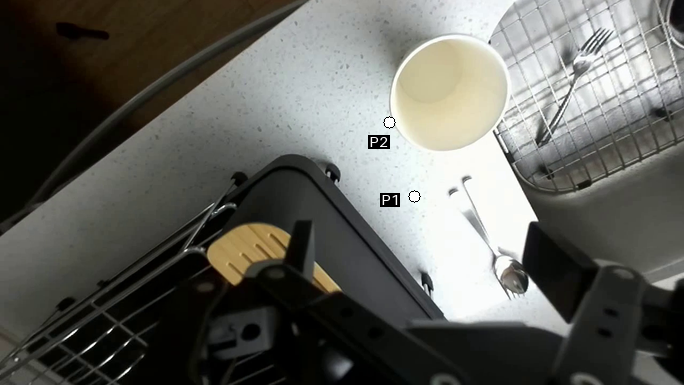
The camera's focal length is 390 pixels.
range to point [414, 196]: 45 cm.
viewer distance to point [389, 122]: 42 cm.
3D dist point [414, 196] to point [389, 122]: 9 cm.
